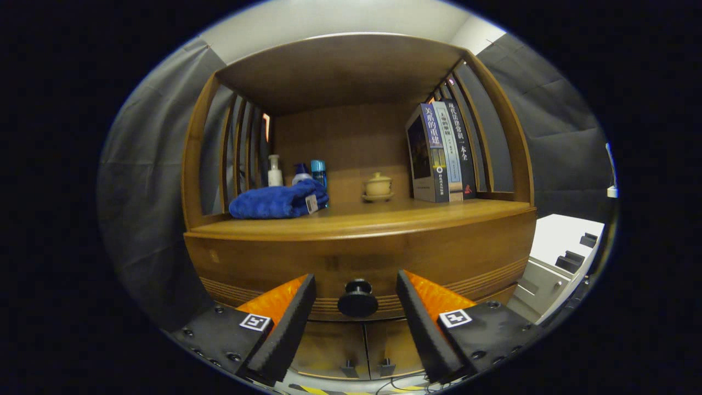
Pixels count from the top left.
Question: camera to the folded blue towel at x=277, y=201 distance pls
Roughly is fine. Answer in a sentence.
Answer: Judging by eye, the folded blue towel at x=277, y=201 is 29cm from the camera.

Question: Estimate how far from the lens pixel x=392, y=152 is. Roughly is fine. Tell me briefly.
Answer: From the lens, pixel x=392, y=152 is about 56cm away.

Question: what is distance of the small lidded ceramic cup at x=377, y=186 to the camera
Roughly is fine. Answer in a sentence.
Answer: The small lidded ceramic cup at x=377, y=186 appears at a camera distance of 47cm.

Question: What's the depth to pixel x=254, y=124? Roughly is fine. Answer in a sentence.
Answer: Relative to the camera, pixel x=254, y=124 sits at a depth of 43cm.

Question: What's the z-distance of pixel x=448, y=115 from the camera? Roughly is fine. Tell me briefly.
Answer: Pixel x=448, y=115 has a depth from the camera of 33cm.

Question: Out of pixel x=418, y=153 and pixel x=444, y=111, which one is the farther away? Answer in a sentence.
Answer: Out of pixel x=418, y=153 and pixel x=444, y=111, the one further from the camera is pixel x=418, y=153.

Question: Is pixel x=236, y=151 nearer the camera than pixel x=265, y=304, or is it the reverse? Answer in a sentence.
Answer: Between pixel x=236, y=151 and pixel x=265, y=304, the one closer to the camera is pixel x=265, y=304.

